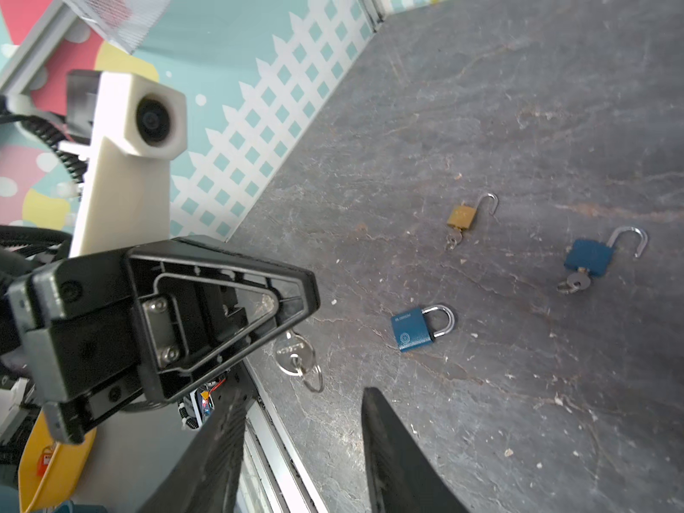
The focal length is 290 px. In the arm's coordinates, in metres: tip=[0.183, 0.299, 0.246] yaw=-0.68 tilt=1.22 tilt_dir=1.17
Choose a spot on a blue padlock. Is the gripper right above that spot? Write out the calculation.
Blue padlock: pixel (411, 330)
Where the gripper would land: (467, 454)
Gap right in the picture ≈ -0.018 m
Gap up in the picture ≈ 0.102 m
Picture right, in the arm's axes = (cos(yaw), sin(yaw)) = (cos(-0.68), sin(-0.68)) = (0.778, -0.629)
Picture up, in the arm's axes = (-sin(yaw), cos(yaw)) = (0.629, 0.778)
Move = gap right · picture right + gap up · picture up = -0.018 · (0.778, -0.629) + 0.102 · (0.629, 0.778) = (0.050, 0.091) m
New position = tip + move = (0.183, 0.299) + (0.050, 0.091) = (0.233, 0.390) m
Distance to move = √(0.050² + 0.091²) = 0.104 m
Lined up (within 0.02 m)? 0.104 ≥ 0.02, so no
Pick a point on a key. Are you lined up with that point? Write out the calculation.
Key: pixel (297, 358)
Where the gripper would land: (467, 454)
Gap right in the picture ≈ -0.180 m
Gap up in the picture ≈ 0.109 m
Picture right, in the arm's axes = (cos(yaw), sin(yaw)) = (cos(-0.68), sin(-0.68)) = (0.778, -0.629)
Picture up, in the arm's axes = (-sin(yaw), cos(yaw)) = (0.629, 0.778)
Move = gap right · picture right + gap up · picture up = -0.180 · (0.778, -0.629) + 0.109 · (0.629, 0.778) = (-0.071, 0.198) m
New position = tip + move = (0.183, 0.299) + (-0.071, 0.198) = (0.112, 0.497) m
Distance to move = √((-0.071)² + 0.198²) = 0.210 m
Lined up (within 0.02 m)? 0.210 ≥ 0.02, so no
